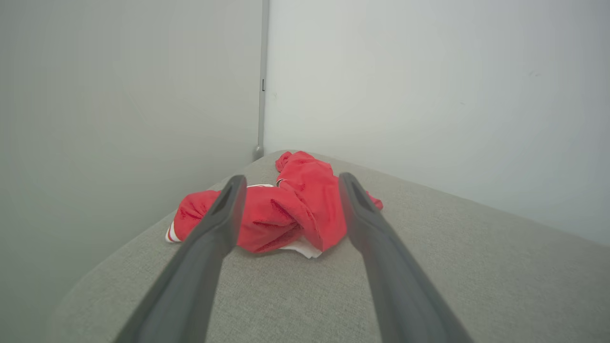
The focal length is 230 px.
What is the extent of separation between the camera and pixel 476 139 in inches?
21.79

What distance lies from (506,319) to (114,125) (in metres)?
0.614

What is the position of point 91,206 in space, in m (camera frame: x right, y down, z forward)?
(-0.380, 0.078, 0.406)

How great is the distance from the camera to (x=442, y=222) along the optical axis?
1.178ft

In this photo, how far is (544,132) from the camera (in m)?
0.488

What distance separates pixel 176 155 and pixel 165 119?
0.294 feet

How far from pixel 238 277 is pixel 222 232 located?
0.648 feet

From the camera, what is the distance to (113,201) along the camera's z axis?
0.438 meters

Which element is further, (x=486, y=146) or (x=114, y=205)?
(x=486, y=146)

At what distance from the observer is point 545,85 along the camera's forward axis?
46.3cm

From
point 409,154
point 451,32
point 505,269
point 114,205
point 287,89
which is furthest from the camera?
point 287,89

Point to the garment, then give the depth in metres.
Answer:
(286, 209), 0.233 metres

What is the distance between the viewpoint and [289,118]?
770 mm

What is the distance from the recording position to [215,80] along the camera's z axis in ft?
1.883

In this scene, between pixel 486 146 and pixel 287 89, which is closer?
pixel 486 146

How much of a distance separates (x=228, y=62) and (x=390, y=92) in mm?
425

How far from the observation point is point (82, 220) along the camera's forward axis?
0.397 metres

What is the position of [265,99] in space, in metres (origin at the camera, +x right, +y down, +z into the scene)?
(-0.126, -0.216, 0.780)
